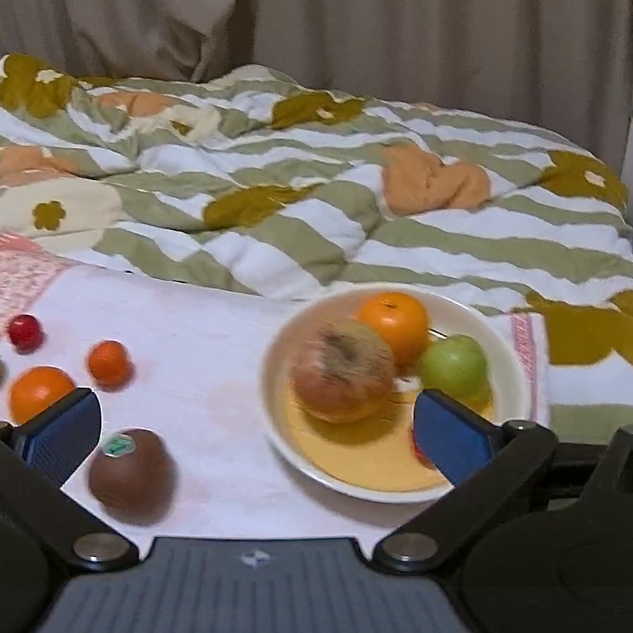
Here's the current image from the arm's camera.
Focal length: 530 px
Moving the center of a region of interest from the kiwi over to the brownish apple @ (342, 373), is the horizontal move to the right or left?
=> right
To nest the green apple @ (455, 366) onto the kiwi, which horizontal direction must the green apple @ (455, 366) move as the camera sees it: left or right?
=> left
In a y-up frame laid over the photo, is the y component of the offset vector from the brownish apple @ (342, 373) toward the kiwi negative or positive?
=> negative
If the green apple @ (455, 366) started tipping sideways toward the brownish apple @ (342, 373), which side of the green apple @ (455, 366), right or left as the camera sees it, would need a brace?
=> left
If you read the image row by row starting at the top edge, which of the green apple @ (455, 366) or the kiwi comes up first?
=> the green apple
